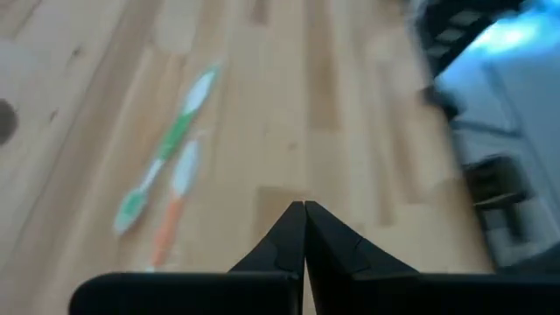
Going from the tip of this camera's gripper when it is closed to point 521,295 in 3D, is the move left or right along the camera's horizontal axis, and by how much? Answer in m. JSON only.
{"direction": "right", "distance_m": 0.020}

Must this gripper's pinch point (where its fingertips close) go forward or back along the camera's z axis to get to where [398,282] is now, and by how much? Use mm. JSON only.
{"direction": "back", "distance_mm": 69}

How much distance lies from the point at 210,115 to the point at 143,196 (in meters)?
0.101

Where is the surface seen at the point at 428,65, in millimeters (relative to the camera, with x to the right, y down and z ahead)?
(225, -146, 433)

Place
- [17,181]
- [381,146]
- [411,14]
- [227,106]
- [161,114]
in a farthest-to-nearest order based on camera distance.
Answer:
[411,14] → [381,146] → [227,106] → [161,114] → [17,181]

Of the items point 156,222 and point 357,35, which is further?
point 357,35

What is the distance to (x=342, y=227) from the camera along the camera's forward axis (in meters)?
0.081

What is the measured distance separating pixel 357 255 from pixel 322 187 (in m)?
0.216

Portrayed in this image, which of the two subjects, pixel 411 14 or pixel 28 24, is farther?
pixel 411 14

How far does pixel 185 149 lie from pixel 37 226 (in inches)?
4.78

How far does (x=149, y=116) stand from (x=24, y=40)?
14.6 cm

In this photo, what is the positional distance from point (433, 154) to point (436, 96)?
3.82 inches

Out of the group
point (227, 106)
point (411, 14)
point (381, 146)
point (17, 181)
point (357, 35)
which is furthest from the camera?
point (411, 14)

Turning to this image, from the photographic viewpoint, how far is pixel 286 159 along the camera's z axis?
0.285 metres

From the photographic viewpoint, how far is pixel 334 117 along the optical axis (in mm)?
328

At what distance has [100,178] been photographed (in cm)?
23.1

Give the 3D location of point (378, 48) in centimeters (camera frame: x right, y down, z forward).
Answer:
(14.4, -16.6, 41.9)

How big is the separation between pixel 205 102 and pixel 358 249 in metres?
0.259

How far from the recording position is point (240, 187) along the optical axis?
0.258m

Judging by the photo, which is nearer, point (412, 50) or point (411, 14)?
point (412, 50)

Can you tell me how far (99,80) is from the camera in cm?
27.4

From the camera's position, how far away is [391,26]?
18.08 inches

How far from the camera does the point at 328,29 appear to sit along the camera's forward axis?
16.19 inches

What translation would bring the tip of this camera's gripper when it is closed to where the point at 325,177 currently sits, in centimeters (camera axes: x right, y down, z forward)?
(3.3, -0.2, 17.7)

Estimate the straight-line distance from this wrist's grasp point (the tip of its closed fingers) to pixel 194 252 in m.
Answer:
0.147

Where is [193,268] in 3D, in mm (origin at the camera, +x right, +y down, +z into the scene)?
(-68, 83, 217)

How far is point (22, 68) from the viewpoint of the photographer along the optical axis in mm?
260
